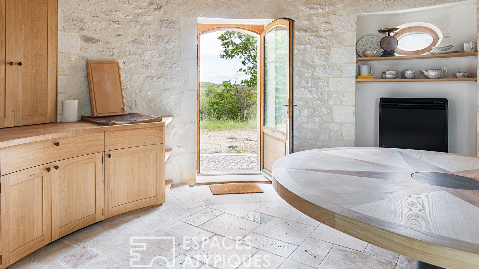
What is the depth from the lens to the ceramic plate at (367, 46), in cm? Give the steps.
Edge pixels: (356, 48), (380, 48)
Physical size across the line of sight ≈ 29.1 cm
Size in the image = 380 − 356 = 24 px
Focal length ≈ 310 px
Depth = focal length × physical size ÷ size in the image = 310 × 29.1 ÷ 24 = 375.9 cm
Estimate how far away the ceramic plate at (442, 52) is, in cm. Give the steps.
Edge pixels: (429, 52), (459, 51)
Physical size across the line of sight ≈ 31.0 cm
Size in the image = √((459 − 429)² + (52 − 51)²) = 30 px
Depth = focal length × physical size ÷ size in the image = 310 × 31.0 ÷ 30 = 320.3 cm
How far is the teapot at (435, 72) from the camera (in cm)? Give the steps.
Edge pixels: (421, 71), (447, 71)
Physical size across the line of sight ≈ 26.6 cm
Size in the image = 447 − 421 = 26 px
Depth = focal length × physical size ÷ size in the image = 310 × 26.6 ÷ 26 = 317.2 cm
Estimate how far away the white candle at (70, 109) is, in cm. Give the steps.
Edge pixels: (69, 99), (69, 121)
Physical size across the line of sight ≈ 20.2 cm
Size in the image = 121 − 99 = 22 px
Depth = focal length × physical size ÷ size in the image = 310 × 20.2 ÷ 22 = 284.6 cm
